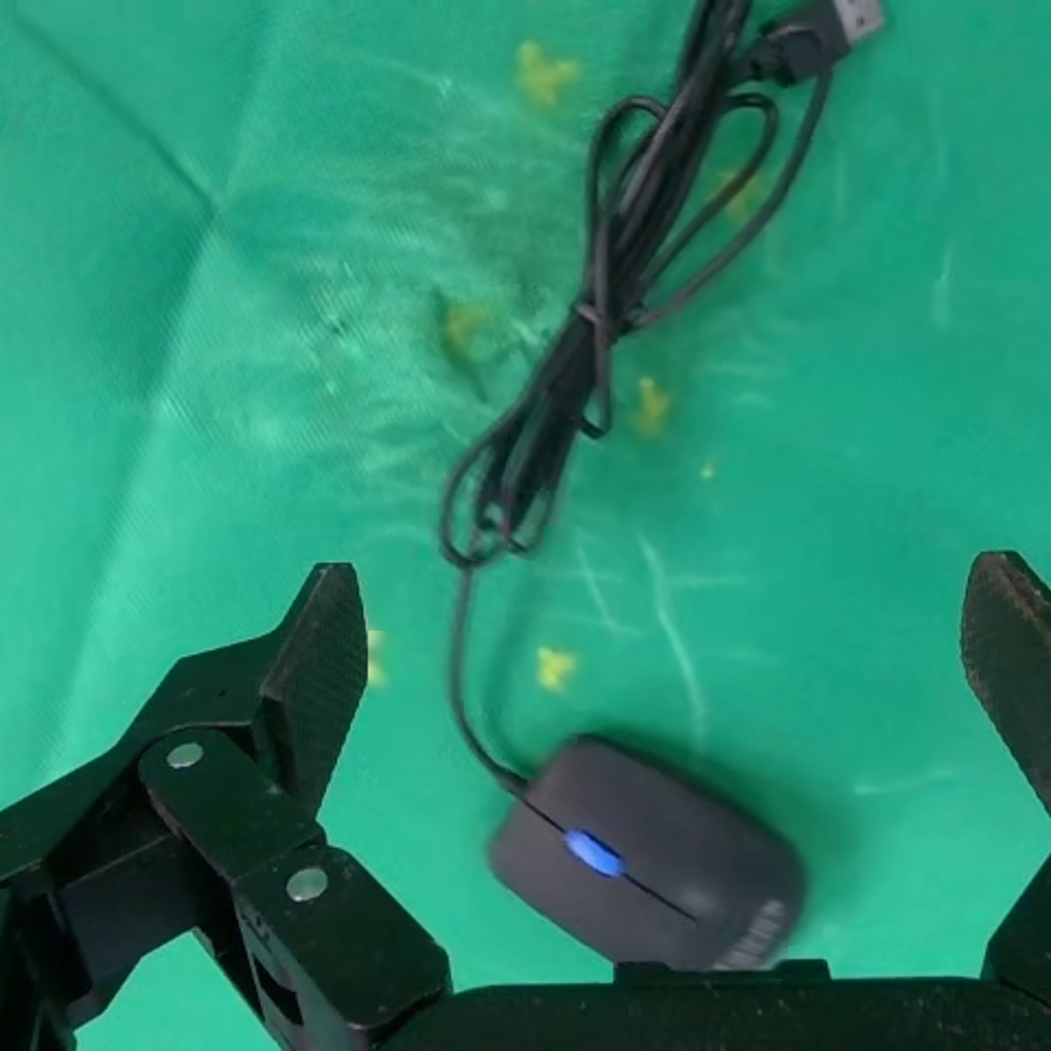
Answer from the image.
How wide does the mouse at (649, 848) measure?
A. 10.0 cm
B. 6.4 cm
B
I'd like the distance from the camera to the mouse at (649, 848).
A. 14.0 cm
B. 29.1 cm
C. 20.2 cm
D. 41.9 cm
B
